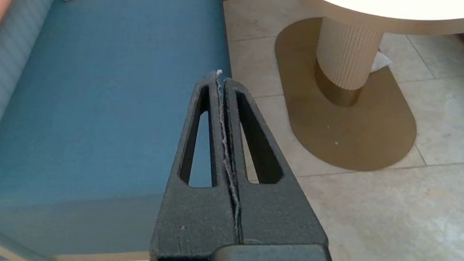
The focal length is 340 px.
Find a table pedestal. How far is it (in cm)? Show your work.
Location: (349, 111)
Edges: (288, 114), (392, 75)
Size in the image = √((392 − 288)² + (114 − 75)²) = 111 px
Real size ≈ 41.3 cm
Distance from the camera = focal length × real size ÷ size in the image = 340 × 41.3 ÷ 111 = 126.5 cm
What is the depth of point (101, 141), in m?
0.67
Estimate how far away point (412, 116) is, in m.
1.12
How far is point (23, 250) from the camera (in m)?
0.80
